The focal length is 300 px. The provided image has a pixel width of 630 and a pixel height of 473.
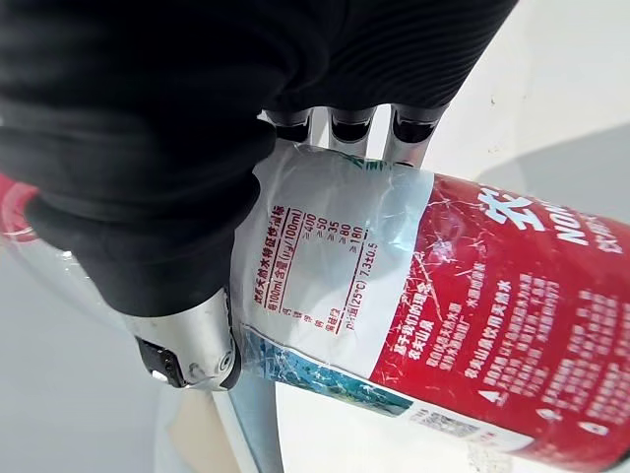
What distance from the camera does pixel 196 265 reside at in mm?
60

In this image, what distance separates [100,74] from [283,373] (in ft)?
0.26

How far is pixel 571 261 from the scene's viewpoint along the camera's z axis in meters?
0.08

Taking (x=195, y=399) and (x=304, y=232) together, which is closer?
(x=304, y=232)

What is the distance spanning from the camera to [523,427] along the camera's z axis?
0.08 m

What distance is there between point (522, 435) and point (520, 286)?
40 mm

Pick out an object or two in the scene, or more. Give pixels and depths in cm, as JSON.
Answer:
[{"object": "label", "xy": [413, 296], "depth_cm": 7.6}]

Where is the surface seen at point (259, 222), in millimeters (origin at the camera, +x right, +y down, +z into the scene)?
(-13, -7, 81)

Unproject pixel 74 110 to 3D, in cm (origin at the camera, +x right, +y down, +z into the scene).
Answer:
(-3.2, -1.9, 4.0)

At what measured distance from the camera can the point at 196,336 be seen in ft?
0.23

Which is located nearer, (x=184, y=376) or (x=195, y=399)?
(x=184, y=376)

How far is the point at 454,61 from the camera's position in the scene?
0.216 ft

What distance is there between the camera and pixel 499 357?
0.07m

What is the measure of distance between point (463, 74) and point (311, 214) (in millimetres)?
50

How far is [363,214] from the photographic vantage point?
8.0 cm

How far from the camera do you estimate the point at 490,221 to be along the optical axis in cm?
8.1

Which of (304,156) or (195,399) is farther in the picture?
(195,399)

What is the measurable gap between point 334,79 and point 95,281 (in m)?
0.07
